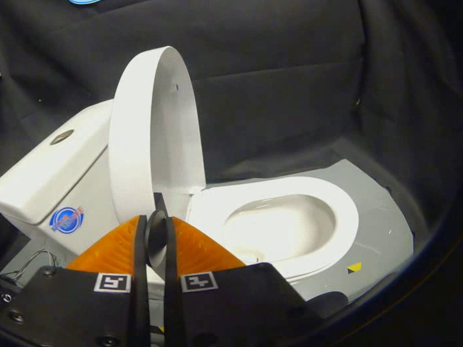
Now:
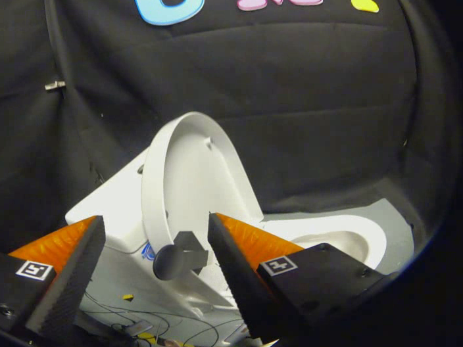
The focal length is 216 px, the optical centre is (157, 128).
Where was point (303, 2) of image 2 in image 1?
out of view
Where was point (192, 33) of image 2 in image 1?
[117, 8]
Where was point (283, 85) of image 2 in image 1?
[213, 49]
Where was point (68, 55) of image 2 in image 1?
[2, 46]
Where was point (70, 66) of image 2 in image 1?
[4, 56]
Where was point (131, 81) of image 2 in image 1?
[62, 63]
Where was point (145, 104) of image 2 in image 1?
[77, 83]
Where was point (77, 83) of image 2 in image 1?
[13, 71]
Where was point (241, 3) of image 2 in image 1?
out of view
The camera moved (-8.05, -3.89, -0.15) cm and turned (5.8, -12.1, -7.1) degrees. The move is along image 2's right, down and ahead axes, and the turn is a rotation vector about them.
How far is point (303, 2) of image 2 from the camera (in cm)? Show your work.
Match in image 1: out of view, so can't triangulate
Depth by eye ~ 54.6 cm
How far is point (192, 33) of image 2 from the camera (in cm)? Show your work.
Match in image 1: (117, 8)
Lens distortion: too large to triangulate
Depth by eye ~ 79.4 cm
